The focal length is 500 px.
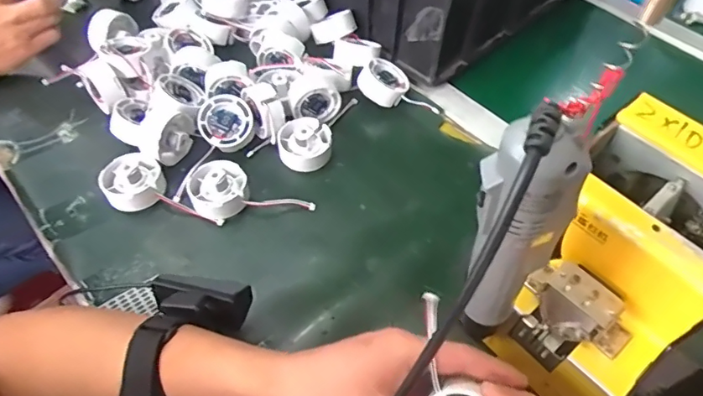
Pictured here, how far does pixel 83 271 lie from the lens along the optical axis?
1.463 feet

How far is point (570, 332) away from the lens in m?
0.332

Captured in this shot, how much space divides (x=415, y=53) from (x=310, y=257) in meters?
0.287

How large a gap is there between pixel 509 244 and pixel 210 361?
194 millimetres

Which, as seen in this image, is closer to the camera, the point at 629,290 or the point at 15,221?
the point at 629,290

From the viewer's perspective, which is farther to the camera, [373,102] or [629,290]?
[373,102]

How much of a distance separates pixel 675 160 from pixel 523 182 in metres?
0.239

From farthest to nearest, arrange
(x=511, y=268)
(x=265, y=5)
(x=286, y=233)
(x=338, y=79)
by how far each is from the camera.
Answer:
(x=265, y=5) > (x=338, y=79) > (x=286, y=233) > (x=511, y=268)

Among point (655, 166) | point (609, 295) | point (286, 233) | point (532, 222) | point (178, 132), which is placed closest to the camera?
point (532, 222)

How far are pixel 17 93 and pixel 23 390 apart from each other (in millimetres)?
409

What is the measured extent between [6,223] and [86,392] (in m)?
0.590

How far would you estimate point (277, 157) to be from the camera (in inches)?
20.84

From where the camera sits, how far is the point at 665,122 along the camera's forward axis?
361mm

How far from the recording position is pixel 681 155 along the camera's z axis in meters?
0.350

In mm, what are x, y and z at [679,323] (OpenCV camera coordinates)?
(200, 77, 307)

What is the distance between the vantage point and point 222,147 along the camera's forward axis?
52.0cm

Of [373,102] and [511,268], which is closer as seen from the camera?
[511,268]

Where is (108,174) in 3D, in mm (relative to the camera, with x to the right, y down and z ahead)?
(-232, -22, 480)

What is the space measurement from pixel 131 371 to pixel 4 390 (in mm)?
85

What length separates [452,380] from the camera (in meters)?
0.309

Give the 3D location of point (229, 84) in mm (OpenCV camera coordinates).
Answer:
(-130, -121, 538)

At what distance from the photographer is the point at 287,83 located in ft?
1.819

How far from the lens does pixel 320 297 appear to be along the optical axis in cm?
42.9
